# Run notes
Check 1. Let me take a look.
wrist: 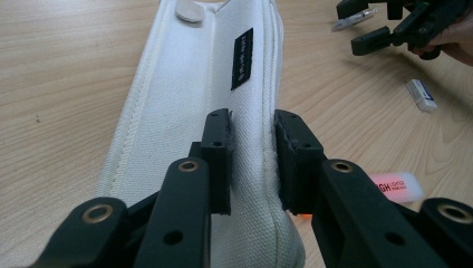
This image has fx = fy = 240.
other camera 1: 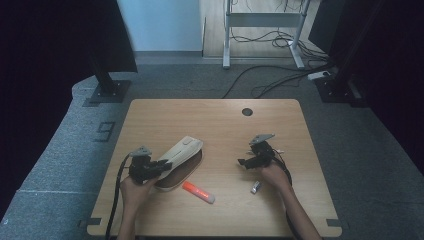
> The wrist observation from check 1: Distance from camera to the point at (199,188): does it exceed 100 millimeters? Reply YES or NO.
NO
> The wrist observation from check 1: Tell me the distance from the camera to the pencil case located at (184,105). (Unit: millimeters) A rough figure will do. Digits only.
186
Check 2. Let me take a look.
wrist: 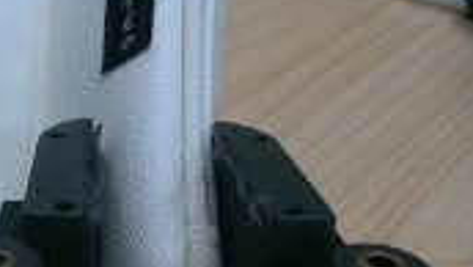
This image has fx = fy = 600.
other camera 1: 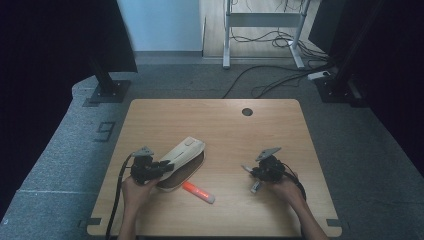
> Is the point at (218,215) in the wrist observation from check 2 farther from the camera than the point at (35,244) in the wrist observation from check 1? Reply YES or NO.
NO
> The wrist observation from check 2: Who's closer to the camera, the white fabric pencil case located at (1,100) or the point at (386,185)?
white fabric pencil case located at (1,100)
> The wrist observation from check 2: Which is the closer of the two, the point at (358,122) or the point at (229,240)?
point at (229,240)
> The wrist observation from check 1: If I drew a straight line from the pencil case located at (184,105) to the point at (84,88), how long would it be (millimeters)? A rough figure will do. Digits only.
72
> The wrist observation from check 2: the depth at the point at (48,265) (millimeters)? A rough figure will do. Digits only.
79
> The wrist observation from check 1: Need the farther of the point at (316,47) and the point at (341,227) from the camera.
point at (316,47)
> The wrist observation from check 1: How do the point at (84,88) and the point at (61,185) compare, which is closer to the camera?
point at (61,185)
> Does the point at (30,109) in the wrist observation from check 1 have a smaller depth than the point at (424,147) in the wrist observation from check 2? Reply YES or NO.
YES
